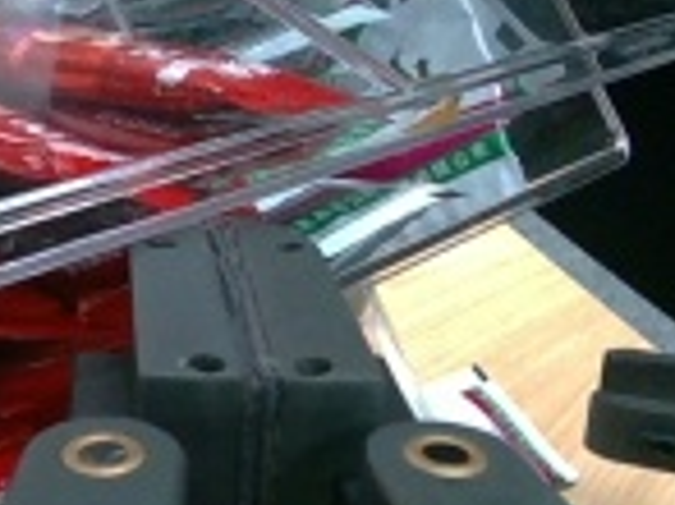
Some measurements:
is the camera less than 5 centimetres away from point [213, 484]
No.
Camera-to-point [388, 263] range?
19.4 centimetres.
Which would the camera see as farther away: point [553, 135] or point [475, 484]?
Point [553, 135].
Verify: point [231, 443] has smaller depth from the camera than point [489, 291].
Yes.
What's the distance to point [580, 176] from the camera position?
25.8 centimetres.
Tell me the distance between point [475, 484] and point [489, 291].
48.4 centimetres.
